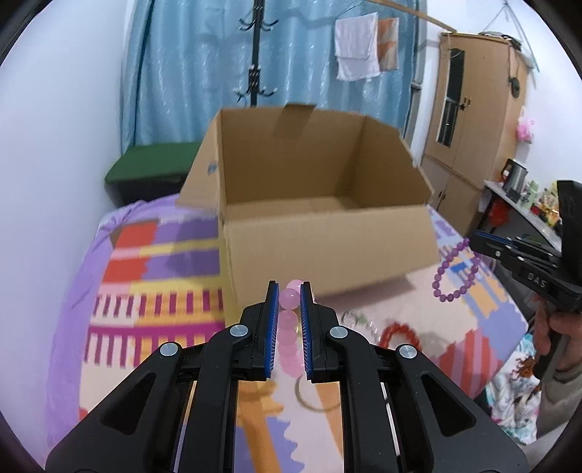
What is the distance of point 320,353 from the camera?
68mm

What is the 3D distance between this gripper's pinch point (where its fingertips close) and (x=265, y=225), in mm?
128

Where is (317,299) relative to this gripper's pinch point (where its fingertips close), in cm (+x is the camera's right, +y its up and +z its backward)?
(4.3, -5.4, -18.2)

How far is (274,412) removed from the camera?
189 mm

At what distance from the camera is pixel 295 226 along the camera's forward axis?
0.830 ft

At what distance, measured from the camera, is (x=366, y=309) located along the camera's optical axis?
11.85 inches

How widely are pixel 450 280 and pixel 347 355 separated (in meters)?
0.411

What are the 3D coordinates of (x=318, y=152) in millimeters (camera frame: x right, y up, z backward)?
(67, 181, -453)

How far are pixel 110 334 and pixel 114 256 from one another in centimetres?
17.2

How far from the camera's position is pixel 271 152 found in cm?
42.9

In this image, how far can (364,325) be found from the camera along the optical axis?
0.919 feet

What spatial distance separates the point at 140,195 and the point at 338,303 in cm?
106.7

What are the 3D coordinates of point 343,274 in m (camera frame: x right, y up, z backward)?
(0.065, -0.043, -0.252)

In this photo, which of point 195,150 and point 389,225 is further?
point 195,150

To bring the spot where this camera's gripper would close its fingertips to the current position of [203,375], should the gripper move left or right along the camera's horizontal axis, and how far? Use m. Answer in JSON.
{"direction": "left", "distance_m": 0.023}

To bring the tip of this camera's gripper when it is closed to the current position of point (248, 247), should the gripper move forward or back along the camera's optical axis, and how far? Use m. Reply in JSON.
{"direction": "forward", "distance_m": 0.107}

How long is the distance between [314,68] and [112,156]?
4.077ft

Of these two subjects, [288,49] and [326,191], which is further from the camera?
[288,49]

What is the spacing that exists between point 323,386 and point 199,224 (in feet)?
1.190

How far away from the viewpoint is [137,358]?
0.688ft

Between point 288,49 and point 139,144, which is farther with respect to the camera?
point 139,144

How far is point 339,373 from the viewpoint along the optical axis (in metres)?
0.062

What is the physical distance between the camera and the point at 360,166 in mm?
479

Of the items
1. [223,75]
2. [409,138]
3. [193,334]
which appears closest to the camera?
[193,334]

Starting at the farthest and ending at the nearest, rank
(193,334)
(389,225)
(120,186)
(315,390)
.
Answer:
(120,186) > (389,225) > (193,334) > (315,390)

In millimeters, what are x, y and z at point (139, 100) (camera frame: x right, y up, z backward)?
(-827, 767, -878)

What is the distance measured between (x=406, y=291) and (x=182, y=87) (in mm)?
1341
